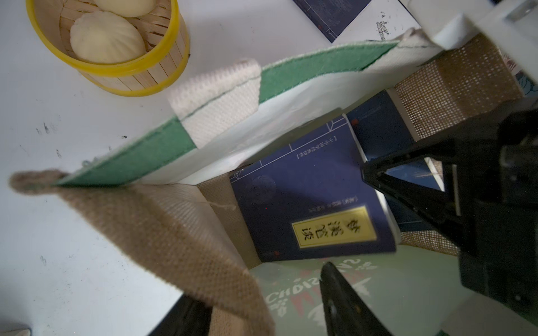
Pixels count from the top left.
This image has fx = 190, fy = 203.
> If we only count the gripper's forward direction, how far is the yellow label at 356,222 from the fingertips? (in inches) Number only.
3.7
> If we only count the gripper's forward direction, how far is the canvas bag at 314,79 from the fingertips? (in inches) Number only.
2.0
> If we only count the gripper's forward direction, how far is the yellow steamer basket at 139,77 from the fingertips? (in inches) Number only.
8.2
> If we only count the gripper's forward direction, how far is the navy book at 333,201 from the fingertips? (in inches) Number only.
4.3
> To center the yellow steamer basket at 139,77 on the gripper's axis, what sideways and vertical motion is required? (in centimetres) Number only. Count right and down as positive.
(-16.9, -7.1)
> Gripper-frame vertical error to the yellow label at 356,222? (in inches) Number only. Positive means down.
2.3
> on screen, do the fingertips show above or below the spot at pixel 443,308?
above
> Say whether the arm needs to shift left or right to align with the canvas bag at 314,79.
right
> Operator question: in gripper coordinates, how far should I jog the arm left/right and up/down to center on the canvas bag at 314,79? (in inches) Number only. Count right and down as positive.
(1.0, -3.1)
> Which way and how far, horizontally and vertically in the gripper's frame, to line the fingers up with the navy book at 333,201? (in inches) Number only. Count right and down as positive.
(2.9, 1.6)
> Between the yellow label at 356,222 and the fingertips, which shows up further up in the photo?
the yellow label at 356,222
